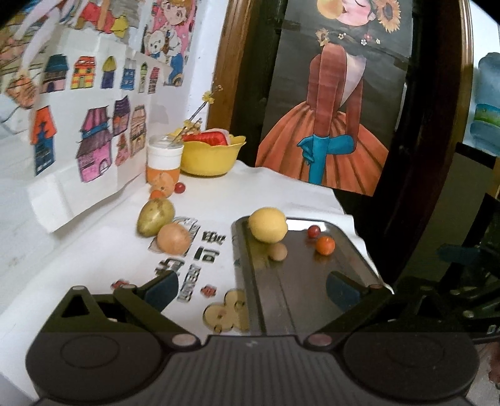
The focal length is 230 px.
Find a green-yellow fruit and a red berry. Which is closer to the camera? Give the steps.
Green-yellow fruit: pixel (268, 226), depth ≈ 35.8 cm
Red berry: pixel (313, 231), depth ≈ 40.9 cm
Depths: 35.8 < 40.9
Closer to the camera: green-yellow fruit
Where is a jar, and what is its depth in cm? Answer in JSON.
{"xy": [164, 154], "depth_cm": 45.9}
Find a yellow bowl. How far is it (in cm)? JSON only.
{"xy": [202, 160], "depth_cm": 54.4}
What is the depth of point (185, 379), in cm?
4.1
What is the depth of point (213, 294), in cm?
26.3
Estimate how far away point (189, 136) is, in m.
0.580
